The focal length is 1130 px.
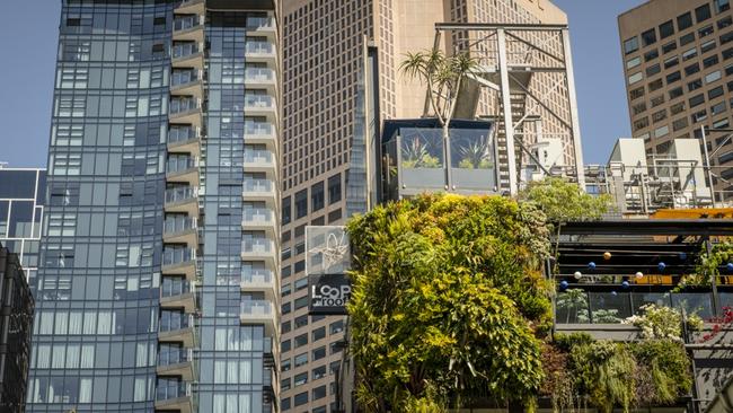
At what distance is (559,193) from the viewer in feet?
112

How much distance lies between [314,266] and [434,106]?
8.34 meters

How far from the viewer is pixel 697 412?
3055 centimetres

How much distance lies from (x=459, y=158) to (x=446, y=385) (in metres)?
10.8

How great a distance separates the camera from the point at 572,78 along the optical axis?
47.5 meters

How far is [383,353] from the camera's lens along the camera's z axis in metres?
31.4

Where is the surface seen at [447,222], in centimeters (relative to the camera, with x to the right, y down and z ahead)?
(239, 48, 3338)

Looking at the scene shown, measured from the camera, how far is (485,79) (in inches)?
1841

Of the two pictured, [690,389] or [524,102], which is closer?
[690,389]

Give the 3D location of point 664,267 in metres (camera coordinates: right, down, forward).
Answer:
(8.88, 1.83, 33.56)

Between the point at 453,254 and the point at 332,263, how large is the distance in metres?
12.4

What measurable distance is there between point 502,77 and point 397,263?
1311cm

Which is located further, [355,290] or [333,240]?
[333,240]

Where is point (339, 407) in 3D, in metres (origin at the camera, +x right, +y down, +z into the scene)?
(-1.31, 9.95, 55.72)

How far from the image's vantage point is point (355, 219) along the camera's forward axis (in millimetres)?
35188

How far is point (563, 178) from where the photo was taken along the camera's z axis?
3628cm

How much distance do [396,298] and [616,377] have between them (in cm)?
643

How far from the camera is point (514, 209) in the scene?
33531 millimetres

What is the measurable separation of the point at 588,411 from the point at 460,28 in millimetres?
19961

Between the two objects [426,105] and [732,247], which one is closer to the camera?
[732,247]

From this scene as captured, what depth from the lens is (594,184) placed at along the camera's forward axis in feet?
136
